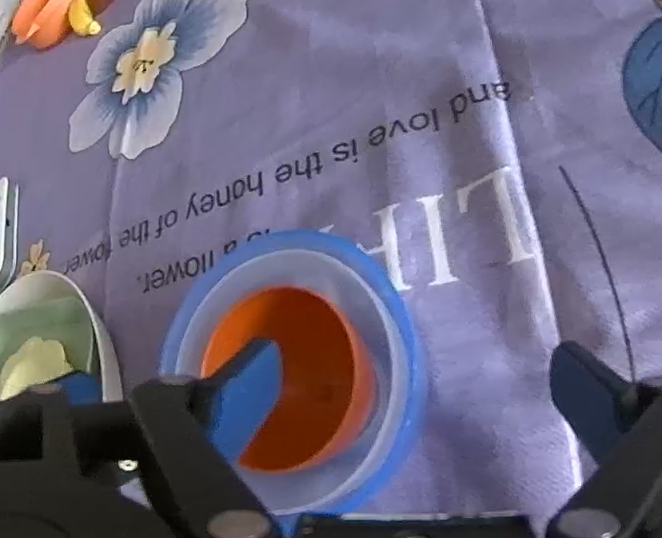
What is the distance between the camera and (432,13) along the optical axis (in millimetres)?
270

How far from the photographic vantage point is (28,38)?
48.9 centimetres

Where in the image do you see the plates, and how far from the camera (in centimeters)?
[30,344], 32.4 centimeters

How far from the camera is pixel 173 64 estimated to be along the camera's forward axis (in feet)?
1.21

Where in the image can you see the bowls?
(302,344)

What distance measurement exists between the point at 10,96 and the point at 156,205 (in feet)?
1.02

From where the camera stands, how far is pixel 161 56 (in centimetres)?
38.2

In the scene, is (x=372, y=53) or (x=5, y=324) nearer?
(x=372, y=53)

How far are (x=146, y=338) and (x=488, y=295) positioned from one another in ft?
0.57

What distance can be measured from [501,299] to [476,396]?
36 millimetres

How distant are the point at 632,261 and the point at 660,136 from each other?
0.168ft

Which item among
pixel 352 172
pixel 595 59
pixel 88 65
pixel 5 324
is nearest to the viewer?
pixel 595 59

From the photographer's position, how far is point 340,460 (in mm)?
175

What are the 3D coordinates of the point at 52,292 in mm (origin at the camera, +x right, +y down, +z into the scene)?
(-163, 17, 320)

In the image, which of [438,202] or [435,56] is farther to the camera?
[435,56]

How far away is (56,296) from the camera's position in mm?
318

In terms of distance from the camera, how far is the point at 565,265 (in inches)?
7.73

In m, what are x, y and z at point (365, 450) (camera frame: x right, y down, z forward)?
(0.009, 0.055, 0.173)

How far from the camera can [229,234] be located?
0.28m
